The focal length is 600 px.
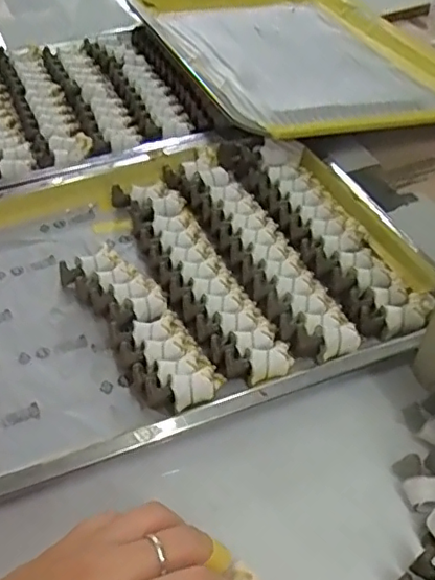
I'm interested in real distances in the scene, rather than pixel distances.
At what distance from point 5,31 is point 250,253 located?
0.736m

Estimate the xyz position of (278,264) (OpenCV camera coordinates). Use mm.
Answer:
(41, -16, 416)

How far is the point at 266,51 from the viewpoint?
25.64 inches

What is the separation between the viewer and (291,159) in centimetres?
49.8

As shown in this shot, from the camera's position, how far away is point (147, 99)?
58.1cm

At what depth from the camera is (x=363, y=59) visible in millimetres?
670

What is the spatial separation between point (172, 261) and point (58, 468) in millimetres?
168

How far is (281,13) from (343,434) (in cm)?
56.1

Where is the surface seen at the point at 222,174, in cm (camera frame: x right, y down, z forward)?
(0.3, -9.2, 49.4)

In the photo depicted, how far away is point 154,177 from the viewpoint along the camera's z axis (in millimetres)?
506

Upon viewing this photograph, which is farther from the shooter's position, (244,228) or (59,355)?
(244,228)

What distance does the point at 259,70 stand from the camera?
24.16 inches

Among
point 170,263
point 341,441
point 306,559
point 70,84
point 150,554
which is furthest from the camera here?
point 70,84

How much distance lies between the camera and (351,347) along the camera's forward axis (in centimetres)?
37.0

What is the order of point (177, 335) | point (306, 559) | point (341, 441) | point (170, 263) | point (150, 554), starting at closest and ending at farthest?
1. point (150, 554)
2. point (306, 559)
3. point (341, 441)
4. point (177, 335)
5. point (170, 263)

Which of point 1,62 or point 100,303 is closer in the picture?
point 100,303

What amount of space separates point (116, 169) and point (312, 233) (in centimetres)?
17.2

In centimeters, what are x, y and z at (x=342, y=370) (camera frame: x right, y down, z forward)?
(7.3, 4.8, 35.8)

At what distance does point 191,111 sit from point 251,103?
0.055 meters

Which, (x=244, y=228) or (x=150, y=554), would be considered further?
(x=244, y=228)

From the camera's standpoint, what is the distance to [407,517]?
1.008 feet

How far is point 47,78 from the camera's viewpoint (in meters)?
0.620

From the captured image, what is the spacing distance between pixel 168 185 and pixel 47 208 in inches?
3.89
